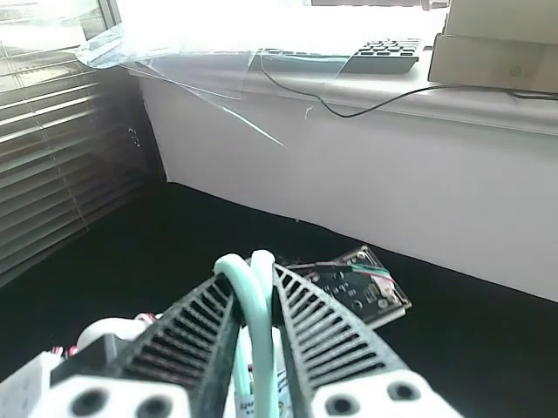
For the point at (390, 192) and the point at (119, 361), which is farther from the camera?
point at (390, 192)
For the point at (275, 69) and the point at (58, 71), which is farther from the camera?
point at (58, 71)
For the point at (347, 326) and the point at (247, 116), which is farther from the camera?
point at (247, 116)
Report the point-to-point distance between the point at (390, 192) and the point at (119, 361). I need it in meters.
0.511
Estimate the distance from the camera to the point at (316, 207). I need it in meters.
0.669
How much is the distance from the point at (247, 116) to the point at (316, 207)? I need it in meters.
0.190
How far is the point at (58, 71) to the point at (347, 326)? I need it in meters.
0.798
